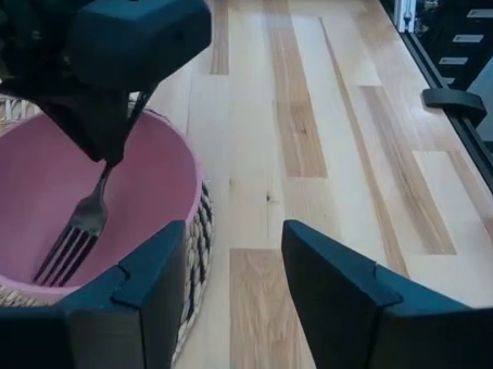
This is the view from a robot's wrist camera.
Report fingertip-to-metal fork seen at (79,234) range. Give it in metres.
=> ~0.172 m
